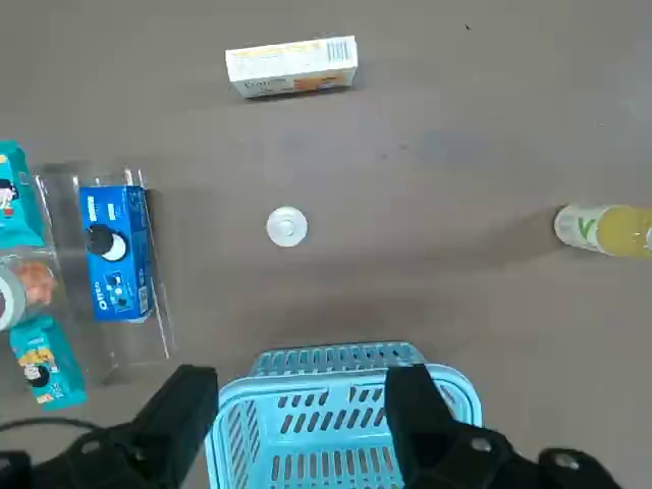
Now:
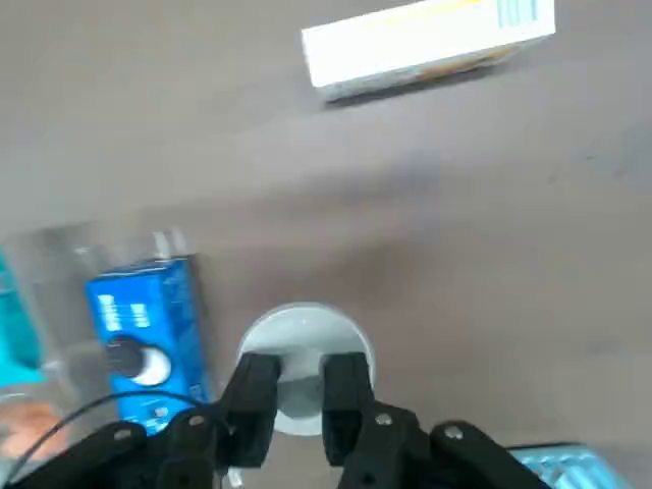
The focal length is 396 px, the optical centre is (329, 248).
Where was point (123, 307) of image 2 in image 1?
[101, 205]
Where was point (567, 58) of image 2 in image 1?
[390, 86]
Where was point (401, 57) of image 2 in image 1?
[277, 71]
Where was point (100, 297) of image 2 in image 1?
[86, 197]
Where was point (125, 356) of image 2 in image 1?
[99, 239]
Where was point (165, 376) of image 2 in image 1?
[122, 255]
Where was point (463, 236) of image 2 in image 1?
[328, 190]
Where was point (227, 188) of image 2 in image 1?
[178, 147]
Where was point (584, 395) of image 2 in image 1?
[406, 306]
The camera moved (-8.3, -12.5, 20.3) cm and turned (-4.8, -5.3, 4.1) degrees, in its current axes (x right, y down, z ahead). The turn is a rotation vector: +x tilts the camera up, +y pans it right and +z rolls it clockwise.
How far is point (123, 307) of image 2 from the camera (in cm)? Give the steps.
Match in image 1: (101, 205)
Lens distortion: small
Corrected for the turn = (101, 205) rotated by (4.8, 5.3, -4.1) degrees = (142, 189)
Disparity in y = 189 − 307 = -118 px
Pixels from centre = 189 − 248 = -59 px
Depth = (focal length × move down − pixels from centre × move ahead) ÷ disparity = (396 × (-12.5) − (-59) × 20.3) ÷ (-118) = (-4950 − (-1197.7)) ÷ (-118) = -3752.3 ÷ (-118) = 31.8 cm
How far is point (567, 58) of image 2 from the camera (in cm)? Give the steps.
Match in image 1: (390, 86)
Lens distortion: small
Corrected for the turn = (390, 86) rotated by (4.8, 5.3, -4.1) degrees = (418, 37)
Disparity in x = 418 − 567 = -149 px
Pixels from centre = 418 − 329 = 89 px
Depth = (focal length × move right − pixels from centre × move ahead) ÷ disparity = (396 × (-8.3) − 89 × 20.3) ÷ (-149) = (-3286.8 − 1806.7) ÷ (-149) = -5093.5 ÷ (-149) = 34.2 cm
